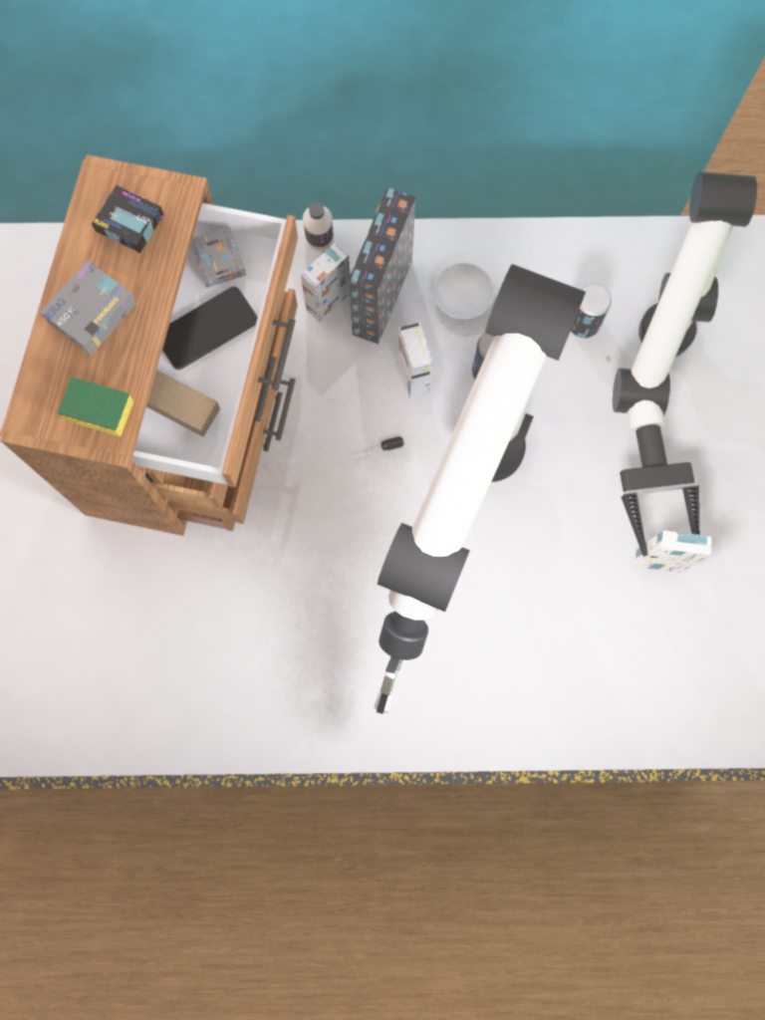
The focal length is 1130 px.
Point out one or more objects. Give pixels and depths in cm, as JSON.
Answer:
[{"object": "can", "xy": [592, 311], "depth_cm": 214.6}, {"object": "screwdriver", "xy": [387, 444], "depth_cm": 219.1}]

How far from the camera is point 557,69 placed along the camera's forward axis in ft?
7.859

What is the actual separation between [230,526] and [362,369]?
0.417m

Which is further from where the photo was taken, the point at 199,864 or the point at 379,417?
the point at 199,864

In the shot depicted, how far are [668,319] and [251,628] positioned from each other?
0.949 meters

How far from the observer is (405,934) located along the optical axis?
2.893m

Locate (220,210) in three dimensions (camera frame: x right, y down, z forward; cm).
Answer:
(-26.1, -48.2, 181.9)

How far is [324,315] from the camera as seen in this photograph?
7.418 ft

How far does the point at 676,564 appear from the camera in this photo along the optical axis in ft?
6.777

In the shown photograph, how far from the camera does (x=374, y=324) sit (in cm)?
216.7

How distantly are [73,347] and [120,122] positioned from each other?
3.467ft

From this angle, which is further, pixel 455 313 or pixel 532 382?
pixel 455 313

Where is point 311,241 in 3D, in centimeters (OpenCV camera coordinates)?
(-14.3, -54.1, 227.7)

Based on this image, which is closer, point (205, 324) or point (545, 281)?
point (545, 281)

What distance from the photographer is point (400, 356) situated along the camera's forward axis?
218.5 centimetres

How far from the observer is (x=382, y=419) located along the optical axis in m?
2.224

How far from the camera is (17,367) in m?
2.250

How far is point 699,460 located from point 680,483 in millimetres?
160
